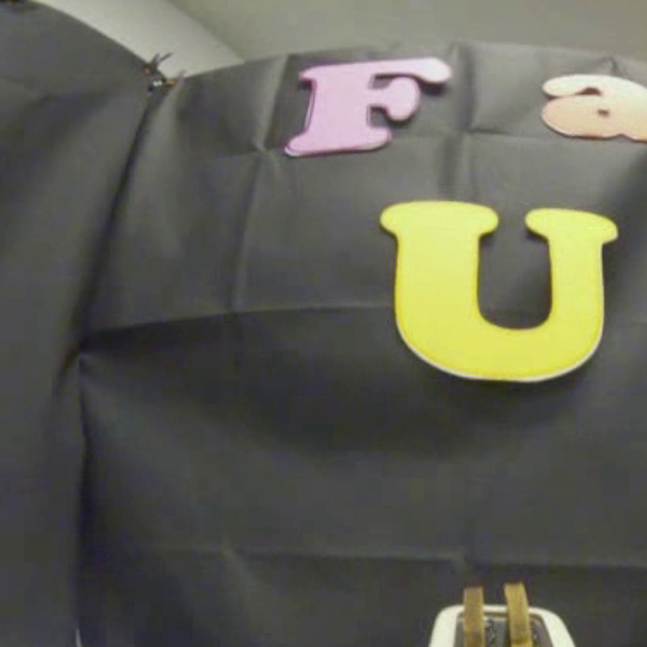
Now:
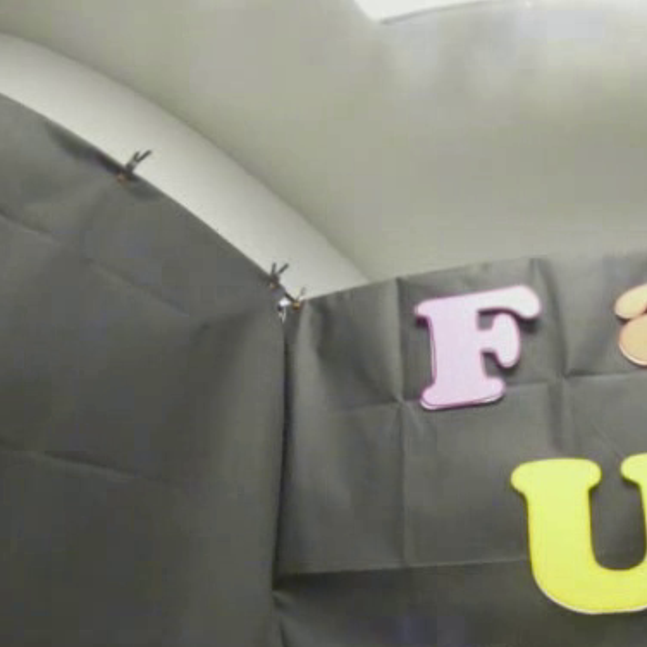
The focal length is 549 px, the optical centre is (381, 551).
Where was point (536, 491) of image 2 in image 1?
[410, 231]
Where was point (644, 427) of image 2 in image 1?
[561, 192]
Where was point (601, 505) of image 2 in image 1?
[495, 254]
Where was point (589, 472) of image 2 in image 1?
[483, 218]
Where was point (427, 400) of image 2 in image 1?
[293, 147]
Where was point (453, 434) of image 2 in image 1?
[317, 179]
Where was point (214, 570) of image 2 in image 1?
[3, 336]
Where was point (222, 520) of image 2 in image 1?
[22, 279]
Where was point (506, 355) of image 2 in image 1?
[399, 110]
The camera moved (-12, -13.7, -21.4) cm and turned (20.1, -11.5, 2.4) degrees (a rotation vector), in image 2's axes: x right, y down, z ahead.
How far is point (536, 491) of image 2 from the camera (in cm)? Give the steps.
In image 1: (410, 231)
Lens distortion: too large to triangulate
Depth by eye ~ 104.4 cm
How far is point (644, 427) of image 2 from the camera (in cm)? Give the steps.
In image 1: (561, 192)
Lens distortion: too large to triangulate
Depth by eye ~ 97.8 cm
